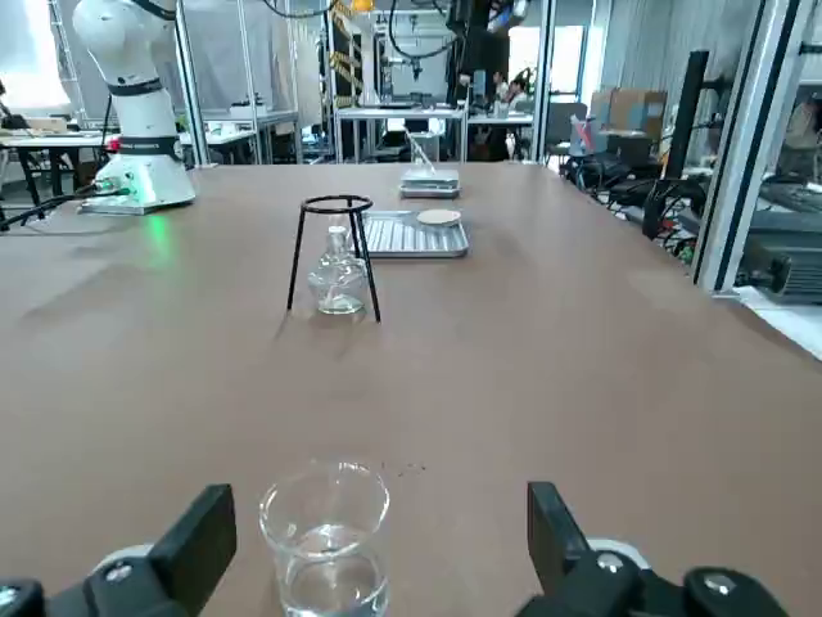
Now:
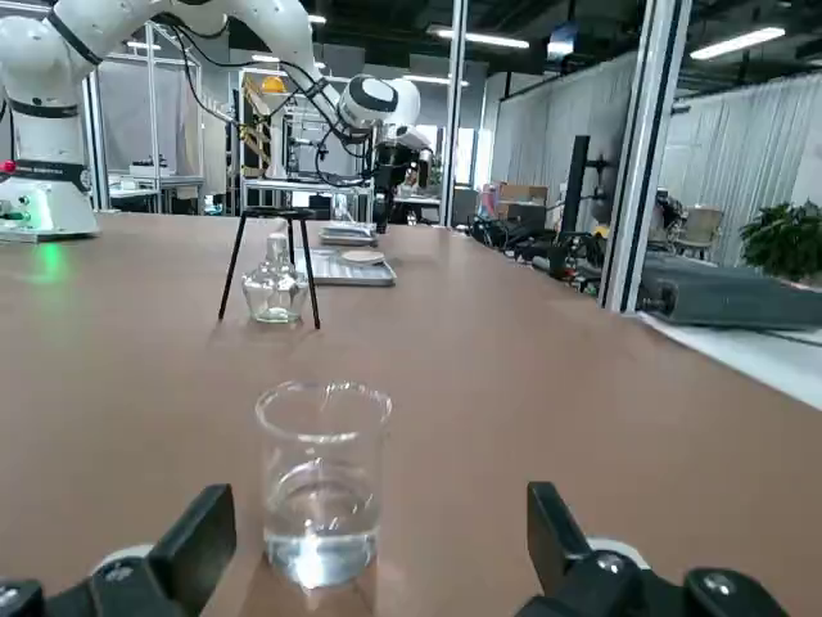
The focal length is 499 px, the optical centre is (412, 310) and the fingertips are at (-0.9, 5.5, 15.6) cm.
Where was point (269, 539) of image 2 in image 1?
[280, 596]
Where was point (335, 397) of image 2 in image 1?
[345, 477]
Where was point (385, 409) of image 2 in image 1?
[386, 498]
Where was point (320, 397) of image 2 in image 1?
[332, 476]
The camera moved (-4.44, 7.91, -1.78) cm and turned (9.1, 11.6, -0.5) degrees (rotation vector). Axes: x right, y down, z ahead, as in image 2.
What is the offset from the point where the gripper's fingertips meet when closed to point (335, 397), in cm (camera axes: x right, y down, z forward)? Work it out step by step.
Match in image 1: (345, 477)
Lens distortion: small
Without the rotation = (345, 477) rotated by (-9.1, -11.6, 0.5) degrees = (226, 582)
Disparity in y = 582 − 397 = 185 px
Pixels from centre = 582 − 310 = 272 px
Depth = (focal length × move down − pixels from centre × move ahead) ÷ disparity = (499 × 7.91 − 272 × (-1.78)) ÷ 185 = (3947.09 − (-484.16)) ÷ 185 = 4431.25 ÷ 185 = 24.0 cm
Right of the camera = (x − centre x) × depth ÷ focal length = (335 − 412) × 24.0 ÷ 499 = -3.7 cm
Down from the camera = (y − centre y) × depth ÷ focal length = (397 − 310) × 24.0 ÷ 499 = 4.2 cm
Offset = (right, down, depth) − fingertips = (-3.7, 4.2, 24.0) − (-0.9, 5.5, 15.6) = (-2.8, -1.3, 8.4) cm
Would the fingertips close on that exact spot? no
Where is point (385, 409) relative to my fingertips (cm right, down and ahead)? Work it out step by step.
Match in image 1: (386, 498)
Lens distortion: small
Without the rotation = (386, 498) rotated by (-9.1, -11.6, 0.5) degrees = (273, 603)
Disparity in y = 603 − 409 = 194 px
Pixels from centre = 603 − 310 = 293 px
Depth = (focal length × move down − pixels from centre × move ahead) ÷ disparity = (499 × 7.91 − 293 × (-1.78)) ÷ 194 = (3947.09 − (-521.54)) ÷ 194 = 4468.63 ÷ 194 = 23.0 cm
Right of the camera = (x − centre x) × depth ÷ focal length = (385 − 412) × 23.0 ÷ 499 = -1.2 cm
Down from the camera = (y − centre y) × depth ÷ focal length = (409 − 310) × 23.0 ÷ 499 = 4.6 cm
Offset = (right, down, depth) − fingertips = (-1.2, 4.6, 23.0) − (-0.9, 5.5, 15.6) = (-0.3, -0.9, 7.4) cm
Would the fingertips close on that exact spot? no
